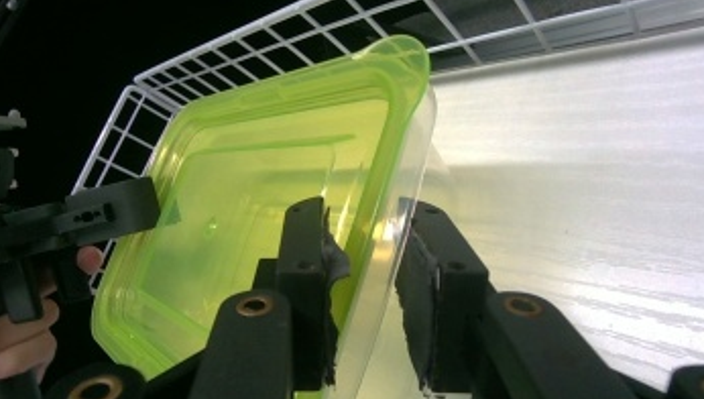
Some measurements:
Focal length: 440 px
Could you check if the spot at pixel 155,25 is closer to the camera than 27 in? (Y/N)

N

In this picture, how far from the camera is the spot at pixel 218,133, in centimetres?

19.9 cm

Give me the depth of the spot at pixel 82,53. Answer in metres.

0.995 m

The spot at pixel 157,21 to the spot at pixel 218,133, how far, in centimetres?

106.0 cm

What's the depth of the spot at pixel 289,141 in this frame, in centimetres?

16.9 cm

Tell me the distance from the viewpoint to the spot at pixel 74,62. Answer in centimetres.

98.7 cm

